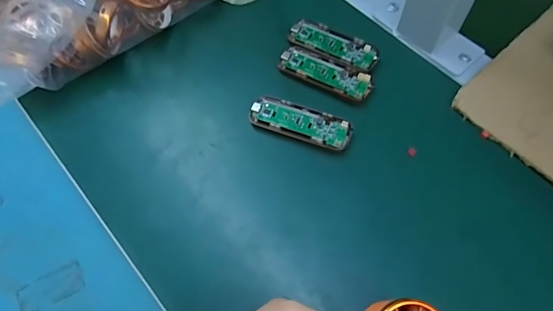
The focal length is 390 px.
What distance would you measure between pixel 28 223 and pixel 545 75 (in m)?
1.168

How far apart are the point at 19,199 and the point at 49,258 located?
0.202 metres

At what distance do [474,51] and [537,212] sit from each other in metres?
0.147

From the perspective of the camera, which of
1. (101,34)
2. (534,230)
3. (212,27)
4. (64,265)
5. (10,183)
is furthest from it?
(10,183)

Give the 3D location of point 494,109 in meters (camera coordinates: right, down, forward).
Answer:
(0.176, -0.037, 0.316)

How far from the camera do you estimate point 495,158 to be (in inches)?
12.24

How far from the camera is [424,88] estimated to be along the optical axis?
0.340 metres

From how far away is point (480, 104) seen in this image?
1.050ft

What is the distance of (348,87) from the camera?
33.1cm

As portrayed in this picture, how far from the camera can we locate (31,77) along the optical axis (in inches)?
12.60

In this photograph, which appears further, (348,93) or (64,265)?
(64,265)

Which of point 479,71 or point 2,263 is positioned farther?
point 2,263

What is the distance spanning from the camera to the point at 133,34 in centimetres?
36.1

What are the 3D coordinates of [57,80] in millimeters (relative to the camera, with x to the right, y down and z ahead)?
(-189, -65, 336)

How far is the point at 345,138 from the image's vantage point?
0.312 metres

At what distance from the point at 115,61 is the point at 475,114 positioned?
32.0 centimetres

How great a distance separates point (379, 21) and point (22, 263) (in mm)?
1058

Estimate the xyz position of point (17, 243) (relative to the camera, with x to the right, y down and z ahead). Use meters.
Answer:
(-0.684, 0.233, 1.026)

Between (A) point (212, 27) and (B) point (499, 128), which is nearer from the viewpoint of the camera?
(B) point (499, 128)

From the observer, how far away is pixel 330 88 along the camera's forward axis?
1.089 feet

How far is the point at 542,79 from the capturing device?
1.082 ft

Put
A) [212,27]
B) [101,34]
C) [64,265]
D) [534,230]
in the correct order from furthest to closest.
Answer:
[64,265] > [212,27] > [101,34] > [534,230]

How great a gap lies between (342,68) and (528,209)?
183mm
